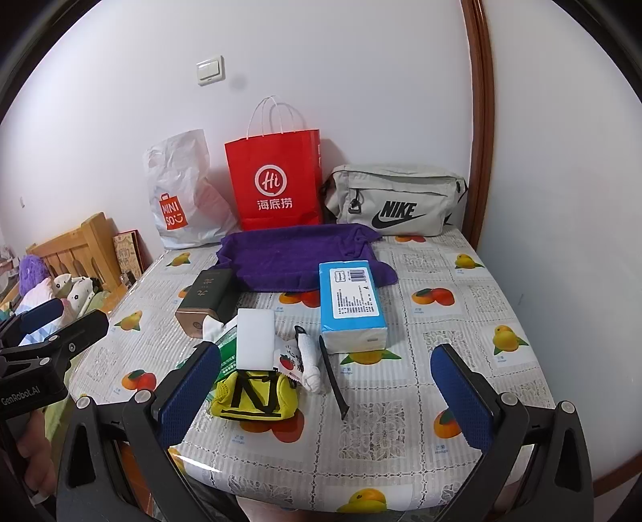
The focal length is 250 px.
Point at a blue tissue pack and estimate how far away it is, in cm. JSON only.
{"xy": [353, 323], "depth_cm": 32.8}
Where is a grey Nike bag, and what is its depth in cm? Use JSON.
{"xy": [413, 200], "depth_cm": 58.3}
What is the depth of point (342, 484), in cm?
19.7
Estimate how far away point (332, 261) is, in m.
0.546
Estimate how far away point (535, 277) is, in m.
0.448
